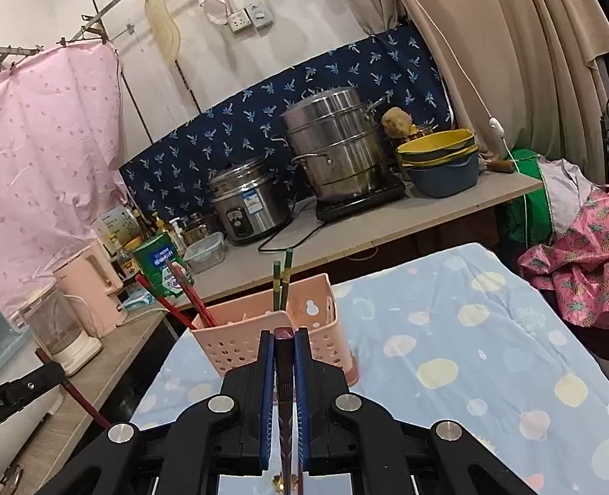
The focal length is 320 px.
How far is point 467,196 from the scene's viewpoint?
76.4 centimetres

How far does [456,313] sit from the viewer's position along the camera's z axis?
44.7 centimetres

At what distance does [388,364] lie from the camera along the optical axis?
16.16 inches

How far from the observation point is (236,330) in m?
0.372

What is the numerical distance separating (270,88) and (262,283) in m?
0.796

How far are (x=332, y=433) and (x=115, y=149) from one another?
1560 millimetres

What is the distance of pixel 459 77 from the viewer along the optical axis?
960 mm

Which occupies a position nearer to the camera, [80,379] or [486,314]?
[486,314]

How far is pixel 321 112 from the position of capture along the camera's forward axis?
847 mm

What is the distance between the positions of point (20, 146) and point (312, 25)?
1.248m

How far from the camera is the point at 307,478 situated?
0.947 feet

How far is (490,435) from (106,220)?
1434 mm

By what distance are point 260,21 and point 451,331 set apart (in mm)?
1342

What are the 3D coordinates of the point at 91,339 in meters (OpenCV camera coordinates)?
(-0.571, 0.245, 0.712)

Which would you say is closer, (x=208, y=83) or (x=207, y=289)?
(x=207, y=289)

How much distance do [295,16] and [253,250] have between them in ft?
3.327

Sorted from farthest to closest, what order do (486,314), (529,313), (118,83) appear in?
1. (118,83)
2. (486,314)
3. (529,313)

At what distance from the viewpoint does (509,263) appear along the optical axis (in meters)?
0.843

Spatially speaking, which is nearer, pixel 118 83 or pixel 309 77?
pixel 309 77

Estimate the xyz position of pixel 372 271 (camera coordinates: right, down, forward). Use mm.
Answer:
(184, 63, 867)

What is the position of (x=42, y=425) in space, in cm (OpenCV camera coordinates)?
(-55.2, 37.4, 43.7)

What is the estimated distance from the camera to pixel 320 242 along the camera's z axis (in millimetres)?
869

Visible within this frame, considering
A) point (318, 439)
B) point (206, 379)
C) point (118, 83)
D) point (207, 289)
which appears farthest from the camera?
point (118, 83)
